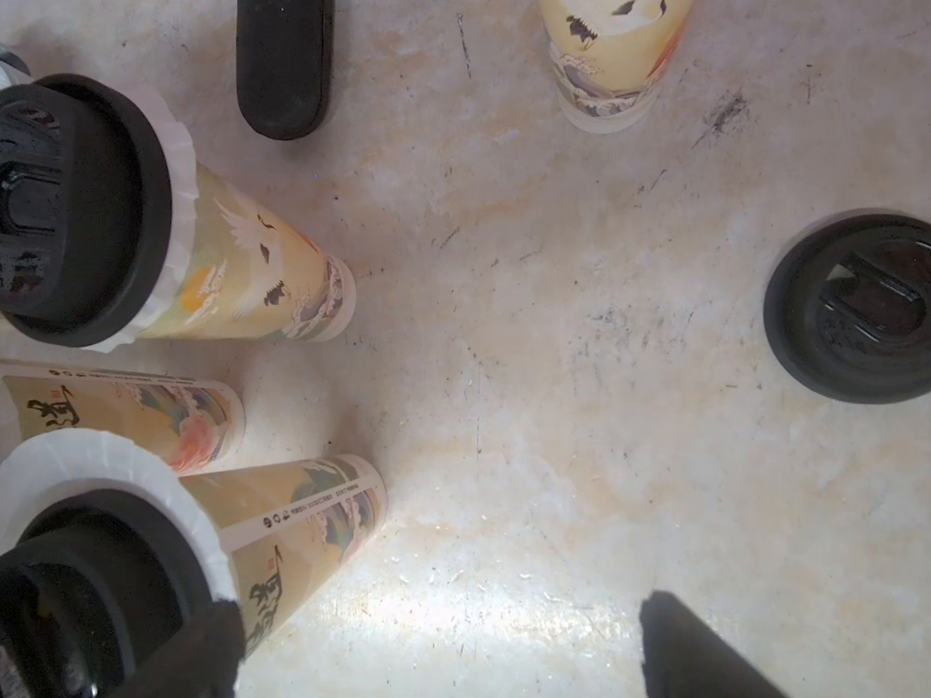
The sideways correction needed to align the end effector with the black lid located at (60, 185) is 131 mm left.
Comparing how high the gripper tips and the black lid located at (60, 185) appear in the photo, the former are lower.
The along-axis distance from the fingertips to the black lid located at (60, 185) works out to 104 mm.
